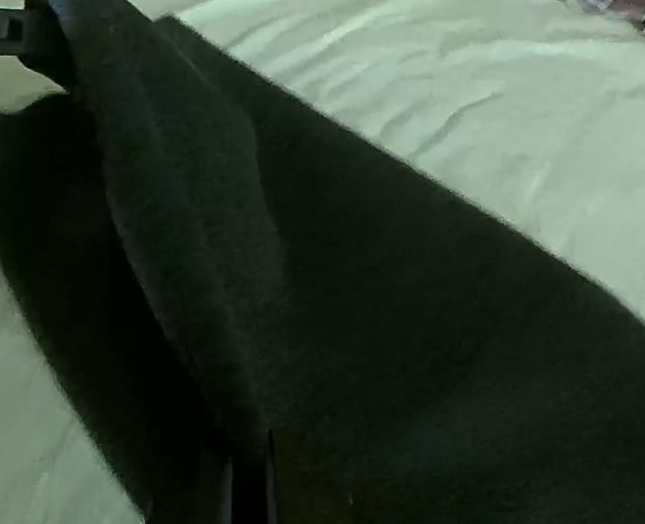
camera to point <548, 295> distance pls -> 19.0 cm
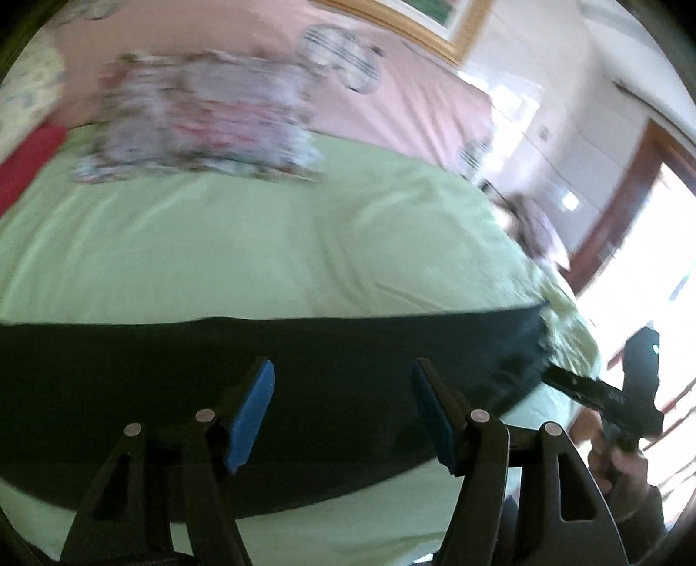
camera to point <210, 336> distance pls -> 19.3 cm
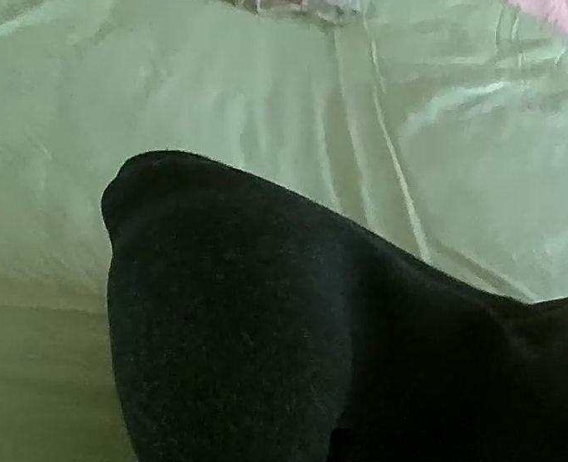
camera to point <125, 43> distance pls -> 32.3 cm
